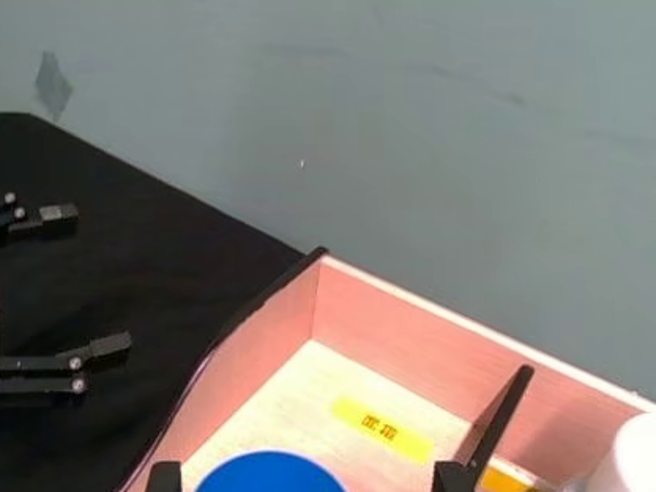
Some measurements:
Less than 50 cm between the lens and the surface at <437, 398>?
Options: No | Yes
Yes
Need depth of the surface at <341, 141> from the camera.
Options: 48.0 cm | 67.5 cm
48.0 cm
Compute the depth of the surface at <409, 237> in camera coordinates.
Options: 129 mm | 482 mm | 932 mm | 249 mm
482 mm
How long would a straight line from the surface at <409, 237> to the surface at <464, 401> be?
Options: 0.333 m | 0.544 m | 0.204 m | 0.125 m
0.204 m
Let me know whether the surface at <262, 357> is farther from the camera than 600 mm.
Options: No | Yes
No
